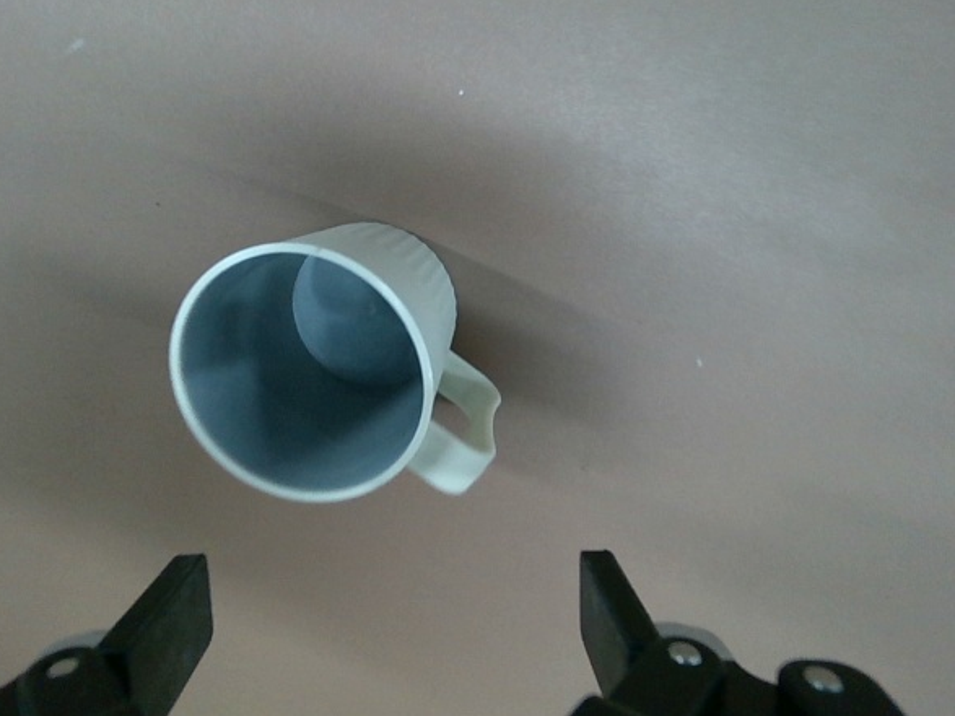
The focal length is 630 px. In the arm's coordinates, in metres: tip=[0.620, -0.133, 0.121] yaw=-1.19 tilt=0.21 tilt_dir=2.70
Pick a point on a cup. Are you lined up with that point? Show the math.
Cup: pixel (313, 360)
Going straight down, the gripper lands at: (431, 458)
Error right in the image ≈ -0.063 m
Error up in the image ≈ 0.015 m
Image right, in the arm's axes = (cos(yaw), sin(yaw)) = (cos(-1.19), sin(-1.19)) = (0.372, -0.928)
Image up, in the arm's axes = (-sin(yaw), cos(yaw)) = (0.928, 0.372)
Move = error right × image right + error up × image up = -0.063 × (0.372, -0.928) + 0.015 × (0.928, 0.372) = (-0.010, 0.064) m
Target = tip + move = (0.620, -0.133) + (-0.010, 0.064) = (0.610, -0.069) m
Distance to move = √((-0.010)² + 0.064²) = 0.065 m
Lined up (within 0.02 m)? 0.065 ≥ 0.02, so no
